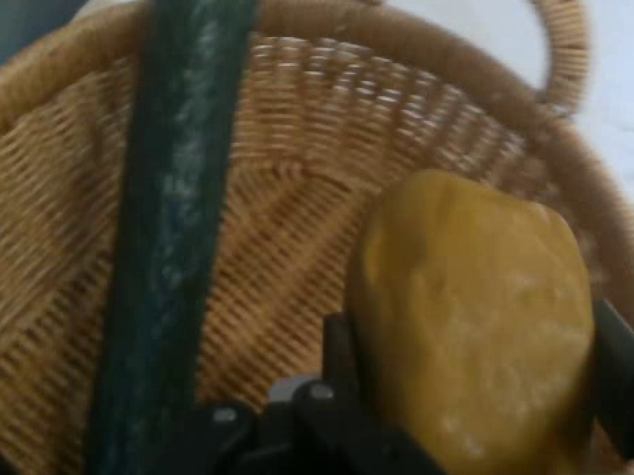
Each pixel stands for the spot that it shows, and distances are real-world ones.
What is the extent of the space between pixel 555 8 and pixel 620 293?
0.107m

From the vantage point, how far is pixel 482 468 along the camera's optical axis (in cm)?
14.4

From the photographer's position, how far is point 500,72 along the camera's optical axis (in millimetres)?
334

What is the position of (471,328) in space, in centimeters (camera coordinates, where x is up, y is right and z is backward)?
(-1.7, 2.8, -15.3)

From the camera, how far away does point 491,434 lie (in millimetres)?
145

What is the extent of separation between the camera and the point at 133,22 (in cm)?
32.1

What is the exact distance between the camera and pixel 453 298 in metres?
0.156

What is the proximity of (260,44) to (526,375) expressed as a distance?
0.237 m

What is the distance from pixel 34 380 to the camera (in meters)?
0.310

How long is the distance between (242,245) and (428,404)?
215 millimetres

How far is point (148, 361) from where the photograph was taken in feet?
0.866

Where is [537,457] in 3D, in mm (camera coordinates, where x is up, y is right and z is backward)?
(-39, 39, -148)

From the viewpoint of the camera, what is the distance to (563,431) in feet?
0.497

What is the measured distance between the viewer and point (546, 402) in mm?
150

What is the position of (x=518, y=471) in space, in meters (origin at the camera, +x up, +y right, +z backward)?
(-0.040, 0.035, -0.146)
